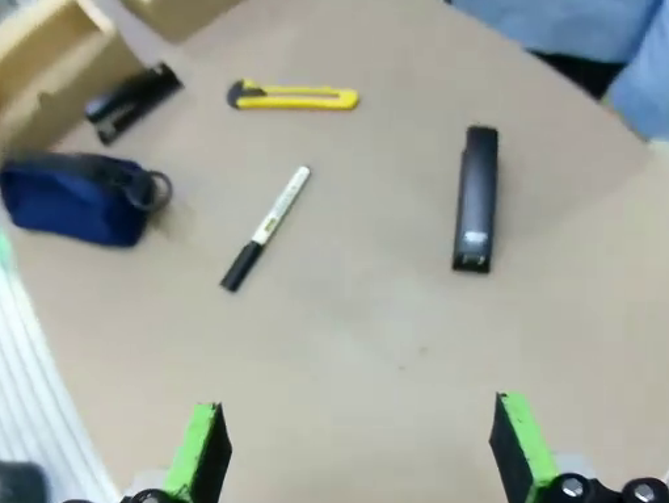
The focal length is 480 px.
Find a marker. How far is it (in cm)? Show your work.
Pixel: (249, 252)
Edge pixels: (227, 288), (308, 166)
Size in the image = √((308 - 227)² + (288 - 166)²) = 146 px
True size ≈ 13.6 cm
Distance from the camera = focal length · true size / size in the image = 480 · 13.6 / 146 = 44.7 cm
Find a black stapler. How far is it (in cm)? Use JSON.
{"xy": [137, 95], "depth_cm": 48.8}
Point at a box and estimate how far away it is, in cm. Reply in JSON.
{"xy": [29, 75], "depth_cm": 58.3}
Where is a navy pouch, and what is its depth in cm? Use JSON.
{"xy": [92, 198], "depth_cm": 39.2}
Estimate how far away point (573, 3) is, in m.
0.40
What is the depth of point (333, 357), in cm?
38.1
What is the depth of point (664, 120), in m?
0.40
